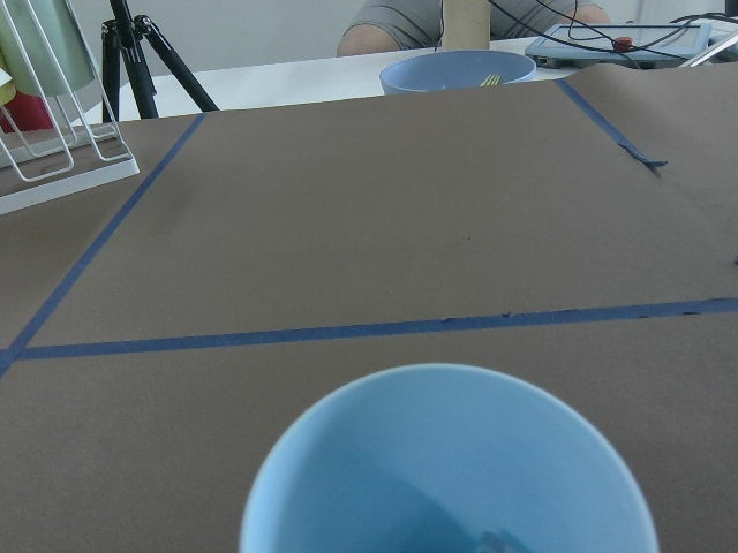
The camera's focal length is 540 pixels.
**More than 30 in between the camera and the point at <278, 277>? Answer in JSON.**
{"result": false}

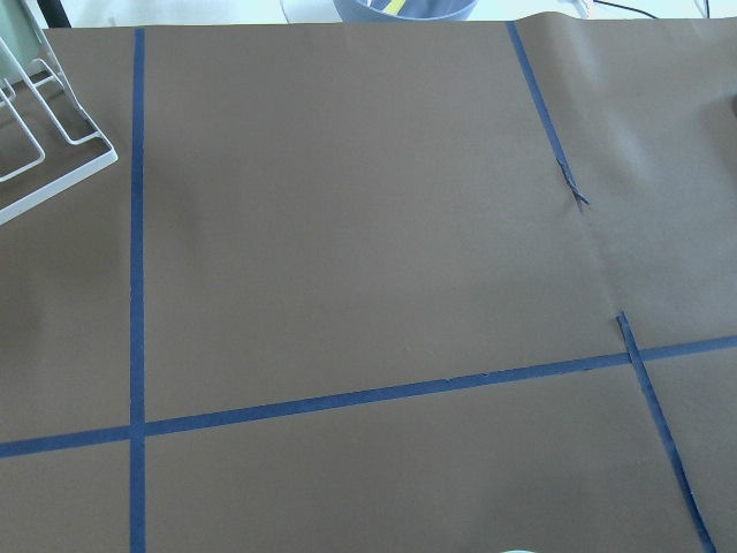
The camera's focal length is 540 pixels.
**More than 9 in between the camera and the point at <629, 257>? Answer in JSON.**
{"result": true}

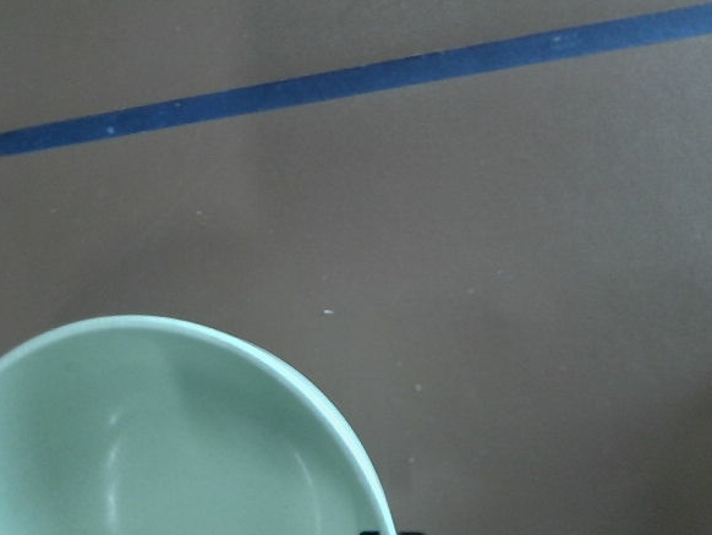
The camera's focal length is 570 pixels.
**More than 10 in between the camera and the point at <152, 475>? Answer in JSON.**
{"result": false}

